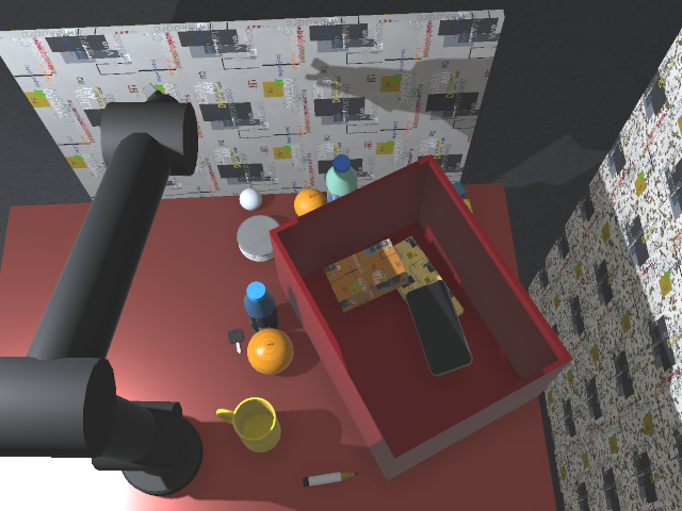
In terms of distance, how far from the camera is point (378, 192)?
123.4 centimetres

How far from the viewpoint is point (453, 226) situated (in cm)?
126.4

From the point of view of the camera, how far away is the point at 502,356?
51.64 inches

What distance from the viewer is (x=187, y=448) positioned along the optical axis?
121.6 centimetres

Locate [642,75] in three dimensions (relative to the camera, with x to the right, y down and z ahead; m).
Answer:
(0.944, -0.566, 2.328)

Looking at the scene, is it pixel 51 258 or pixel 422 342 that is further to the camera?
pixel 51 258

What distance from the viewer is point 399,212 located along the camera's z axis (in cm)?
134.6

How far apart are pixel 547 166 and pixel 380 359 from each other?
1.123 metres

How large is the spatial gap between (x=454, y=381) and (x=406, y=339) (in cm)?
11.2

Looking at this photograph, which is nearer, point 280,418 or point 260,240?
point 280,418

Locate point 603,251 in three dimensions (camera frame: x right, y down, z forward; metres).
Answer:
(0.512, -0.007, 1.448)

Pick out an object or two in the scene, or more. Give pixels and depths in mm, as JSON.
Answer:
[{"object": "marker", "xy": [326, 478], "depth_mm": 1215}, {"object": "phone", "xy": [438, 328], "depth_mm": 1294}, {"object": "bottle", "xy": [261, 308], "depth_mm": 1221}, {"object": "ball", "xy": [250, 199], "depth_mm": 1405}]

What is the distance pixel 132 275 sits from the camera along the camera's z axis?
881 millimetres

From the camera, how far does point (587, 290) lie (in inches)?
60.99

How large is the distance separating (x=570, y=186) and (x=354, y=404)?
1.264 m

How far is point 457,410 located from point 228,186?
3.160 feet

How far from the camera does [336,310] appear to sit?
53.14 inches

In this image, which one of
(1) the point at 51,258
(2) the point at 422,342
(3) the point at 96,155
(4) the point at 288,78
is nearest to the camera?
(2) the point at 422,342
